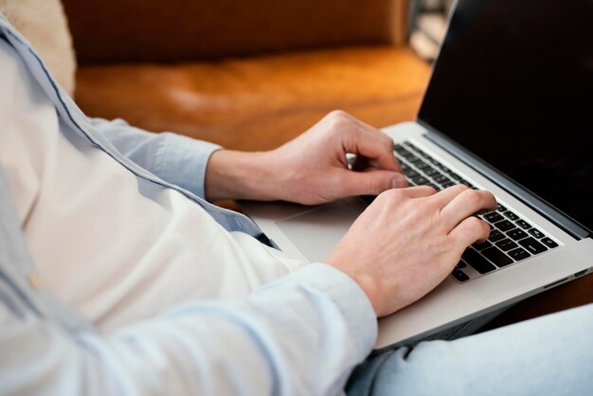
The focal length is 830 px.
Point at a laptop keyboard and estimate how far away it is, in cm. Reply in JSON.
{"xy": [500, 221], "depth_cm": 96.7}
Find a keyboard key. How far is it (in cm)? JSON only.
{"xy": [477, 261], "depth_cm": 90.2}
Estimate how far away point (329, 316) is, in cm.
77.1
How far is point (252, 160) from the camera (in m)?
1.018
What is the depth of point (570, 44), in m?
0.946
